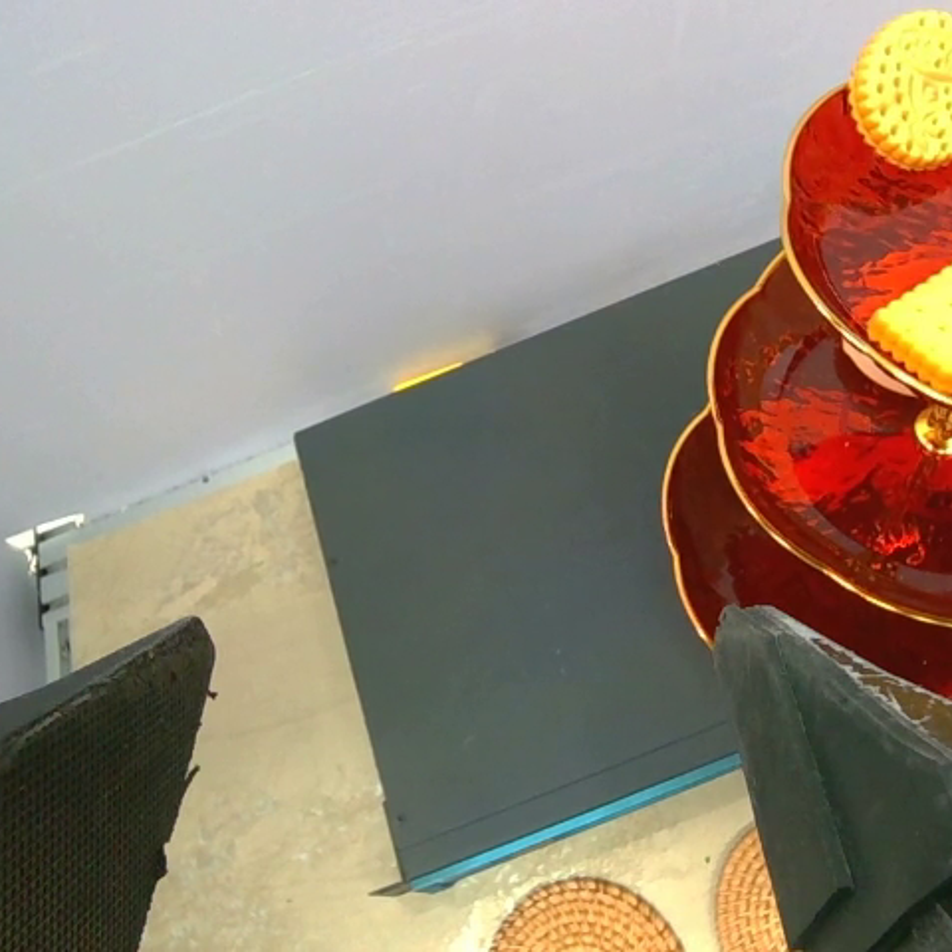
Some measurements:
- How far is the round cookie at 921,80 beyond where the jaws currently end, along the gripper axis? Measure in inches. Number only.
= 7.7
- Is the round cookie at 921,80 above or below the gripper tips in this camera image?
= above
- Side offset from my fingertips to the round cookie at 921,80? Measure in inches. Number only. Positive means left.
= -5.3
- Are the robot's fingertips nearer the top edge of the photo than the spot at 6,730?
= yes
